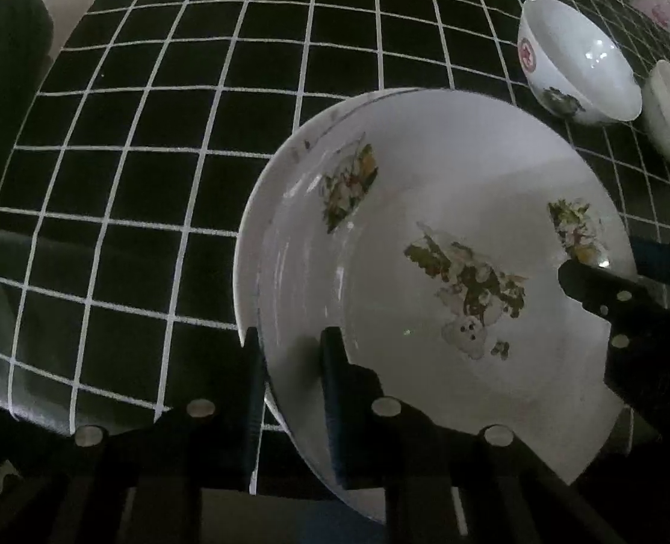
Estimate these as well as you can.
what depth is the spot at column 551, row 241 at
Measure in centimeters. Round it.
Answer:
Estimated at 16 cm.
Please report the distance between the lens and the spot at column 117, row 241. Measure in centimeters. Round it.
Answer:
Around 17 cm.
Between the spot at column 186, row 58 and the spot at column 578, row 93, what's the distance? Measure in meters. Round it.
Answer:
0.25 m
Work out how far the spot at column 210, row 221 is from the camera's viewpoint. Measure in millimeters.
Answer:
Depth: 180 mm.
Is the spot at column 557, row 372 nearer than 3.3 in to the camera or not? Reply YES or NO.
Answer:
NO
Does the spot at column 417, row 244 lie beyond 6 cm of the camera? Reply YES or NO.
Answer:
YES
